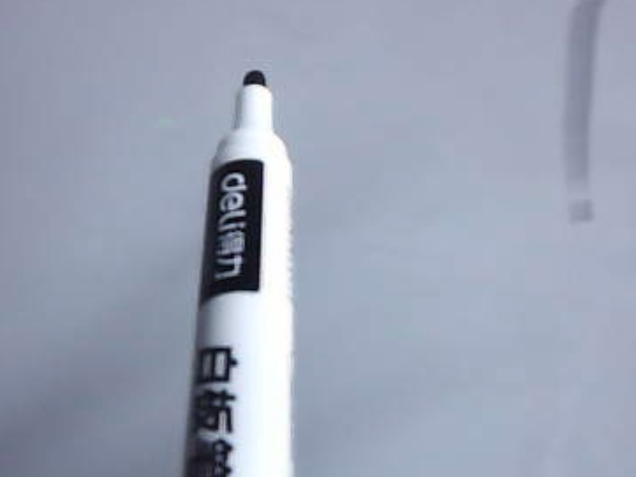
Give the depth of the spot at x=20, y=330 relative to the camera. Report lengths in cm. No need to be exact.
It's roughly 53 cm from the lens.
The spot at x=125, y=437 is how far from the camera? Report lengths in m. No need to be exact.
0.52 m, roughly.
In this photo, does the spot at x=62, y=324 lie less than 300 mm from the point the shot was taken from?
no
